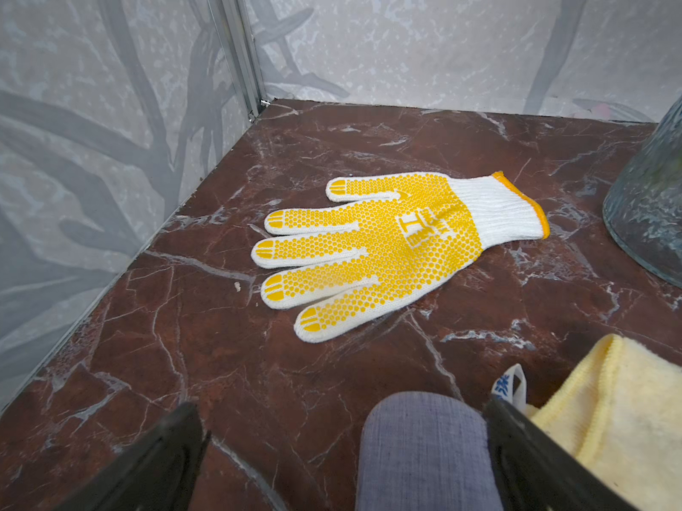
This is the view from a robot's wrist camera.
From the camera's viewpoint, is the spot at [435, 163] closer in than the spot at [664, 440]? Return a boolean.
false
If you stretched a string from the spot at [488, 386] straight to the spot at [7, 128], how long would it be?
approx. 362 mm
How far does the spot at [488, 386] lie from the point of view of this shot?
approx. 164 mm
What depth does the camera see the spot at [504, 28] at?
approx. 324 mm
From the viewpoint of this shot, is the spot at [7, 128] under 85 mm away? Return a boolean.
false
Could you estimate how far the spot at [543, 270] is from the camera?
approx. 209 mm
For the log: distance between the spot at [253, 267] and the spot at [504, 28]?
approx. 371 mm
